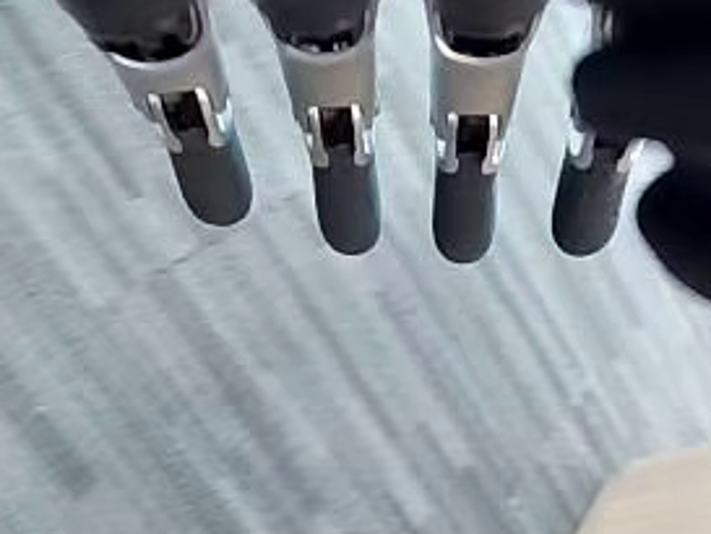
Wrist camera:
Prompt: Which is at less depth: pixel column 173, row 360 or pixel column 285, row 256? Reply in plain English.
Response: Depth-wise, of pixel column 173, row 360 and pixel column 285, row 256, the nearer is pixel column 173, row 360.

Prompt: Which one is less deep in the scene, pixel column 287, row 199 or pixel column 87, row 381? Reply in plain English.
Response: Depth-wise, of pixel column 287, row 199 and pixel column 87, row 381, the nearer is pixel column 87, row 381.

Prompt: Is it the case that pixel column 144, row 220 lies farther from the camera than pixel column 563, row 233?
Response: Yep.

